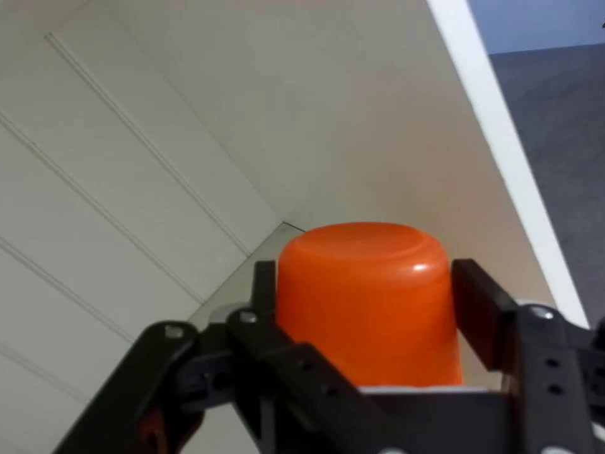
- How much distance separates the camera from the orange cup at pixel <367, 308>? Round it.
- About 5 in
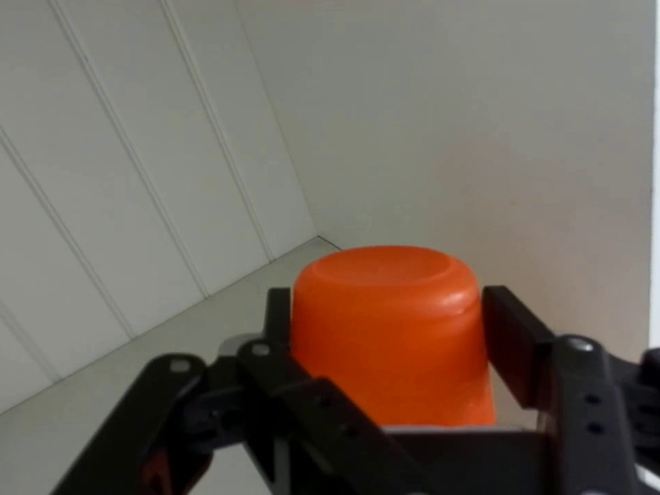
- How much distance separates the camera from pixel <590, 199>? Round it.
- About 7 in
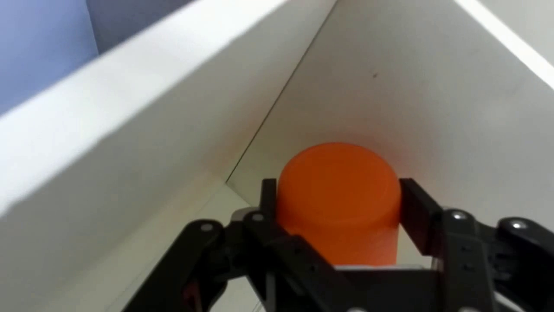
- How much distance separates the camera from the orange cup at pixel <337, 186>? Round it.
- About 6 in
